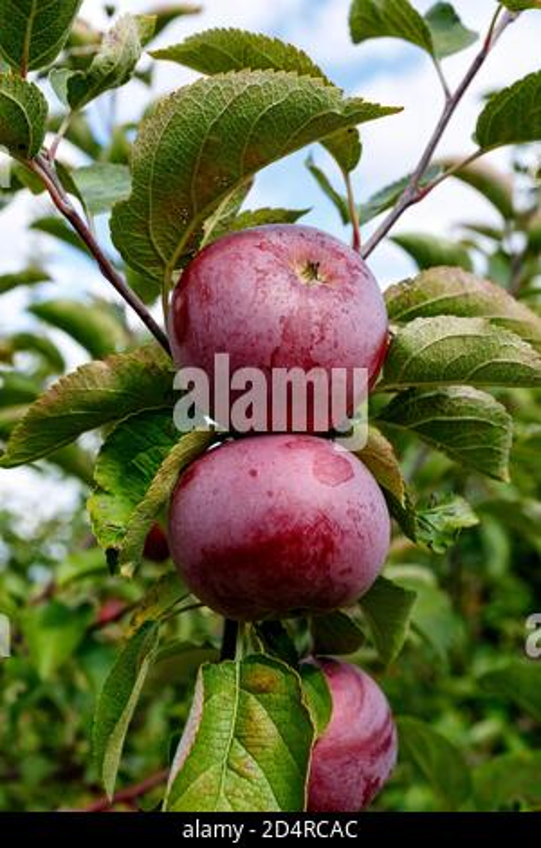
[request] Width of the ripe red apple at x=278, y=527 please.
Options: 2.9 inches | 10.5 inches | 5.6 inches
[reply] 2.9 inches
[request] Measure the cluster of apple at x=289, y=480 to the ripe red apple at x=278, y=527, straight line.
[reply] 0.6 inches
[request] From this vantage point, how far off is the cluster of apple at x=289, y=480?
Options: 45.3 inches | 31.4 inches | 21.7 inches | 15.0 inches
[reply] 21.7 inches
[request] Determine the physical width of the cluster of apple at x=289, y=480.
Options: 3.9 inches | 2.5 inches
[reply] 2.5 inches
[request] The cluster of apple at x=289, y=480 length?
Options: 7.9 inches | 12.5 inches
[reply] 7.9 inches
